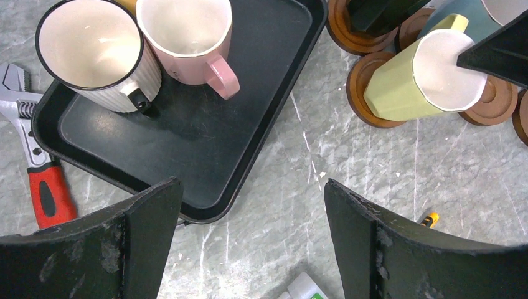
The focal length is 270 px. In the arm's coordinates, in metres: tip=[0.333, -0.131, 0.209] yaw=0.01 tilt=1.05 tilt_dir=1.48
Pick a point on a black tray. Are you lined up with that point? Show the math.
Black tray: at (198, 144)
Going straight down, the gripper lands at: (233, 188)
Error right in the image: about -0.043 m
Error up in the image: about 0.054 m
Image right, in the arm's axes = (cos(yaw), sin(yaw)) = (cos(0.01), sin(0.01)) = (1.000, 0.010)
Image up, in the arm's axes = (-sin(yaw), cos(yaw)) = (-0.010, 1.000)
Move = error right * image right + error up * image up = -0.043 * (1.000, 0.010) + 0.054 * (-0.010, 1.000) = (-0.044, 0.054) m
New position = tip + move = (0.333, -0.131) + (-0.044, 0.054) = (0.289, -0.077) m
Distance to move = sqrt((-0.044)^2 + 0.054^2) = 0.070 m
Lined up (within 0.02 m)? 0.070 >= 0.02, so no
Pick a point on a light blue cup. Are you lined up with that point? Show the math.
Light blue cup: at (490, 14)
Going straight down, the gripper lands at: (233, 188)
Error right in the image: about 0.257 m
Error up in the image: about 0.182 m
Image right, in the arm's axes = (cos(yaw), sin(yaw)) = (cos(0.01), sin(0.01)) = (1.000, 0.010)
Image up, in the arm's axes = (-sin(yaw), cos(yaw)) = (-0.010, 1.000)
Move = error right * image right + error up * image up = 0.257 * (1.000, 0.010) + 0.182 * (-0.010, 1.000) = (0.255, 0.185) m
New position = tip + move = (0.333, -0.131) + (0.255, 0.185) = (0.588, 0.054) m
Distance to move = sqrt(0.255^2 + 0.185^2) = 0.315 m
Lined up (within 0.02 m)? 0.315 >= 0.02, so no
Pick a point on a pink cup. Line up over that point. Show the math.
Pink cup: at (185, 26)
Going straight down, the gripper lands at: (233, 188)
Error right in the image: about -0.055 m
Error up in the image: about 0.158 m
Image right, in the arm's axes = (cos(yaw), sin(yaw)) = (cos(0.01), sin(0.01)) = (1.000, 0.010)
Image up, in the arm's axes = (-sin(yaw), cos(yaw)) = (-0.010, 1.000)
Move = error right * image right + error up * image up = -0.055 * (1.000, 0.010) + 0.158 * (-0.010, 1.000) = (-0.057, 0.157) m
New position = tip + move = (0.333, -0.131) + (-0.057, 0.157) = (0.276, 0.026) m
Distance to move = sqrt((-0.057)^2 + 0.157^2) = 0.167 m
Lined up already (within 0.02 m)? 0.167 >= 0.02, so no
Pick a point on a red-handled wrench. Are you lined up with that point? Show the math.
Red-handled wrench: at (53, 207)
Going straight down, the gripper lands at: (233, 188)
Error right in the image: about -0.195 m
Error up in the image: about -0.023 m
Image right, in the arm's axes = (cos(yaw), sin(yaw)) = (cos(0.01), sin(0.01)) = (1.000, 0.010)
Image up, in the arm's axes = (-sin(yaw), cos(yaw)) = (-0.010, 1.000)
Move = error right * image right + error up * image up = -0.195 * (1.000, 0.010) + (-0.023) * (-0.010, 1.000) = (-0.195, -0.025) m
New position = tip + move = (0.333, -0.131) + (-0.195, -0.025) = (0.138, -0.156) m
Distance to move = sqrt((-0.195)^2 + (-0.025)^2) = 0.197 m
Lined up (within 0.02 m)? 0.197 >= 0.02, so no
